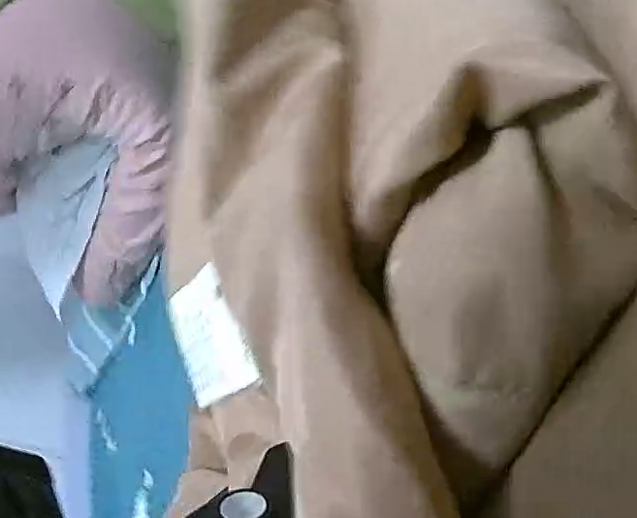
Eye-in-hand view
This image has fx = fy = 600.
Straight-line distance, the pink padded garment near column 42, row 122 to point column 60, row 92 (millimetres)? Use a full sentence. Answer: A string stretched from the pink padded garment near column 42, row 122 to point column 60, row 92 would measure 43 millimetres.
Quick one: point column 321, row 477 or point column 38, row 23, which is farther out from the camera? Use a full sentence. Answer: Of point column 38, row 23 and point column 321, row 477, the one farther from the camera is point column 38, row 23.
Give me the range from the camera to point column 91, row 205. (in millimetres) Use a full sentence. Answer: The distance from the camera to point column 91, row 205 is 737 millimetres.
How far does the pink padded garment near column 42, row 122 lie from the point of view of this shot (millimetres)? Use a full sentence. Answer: The range from the camera to the pink padded garment near column 42, row 122 is 601 millimetres.
Which object has the greater depth, point column 60, row 92 or point column 97, row 387? Use a full sentence. Answer: Between point column 60, row 92 and point column 97, row 387, the more distant from the lens is point column 97, row 387.
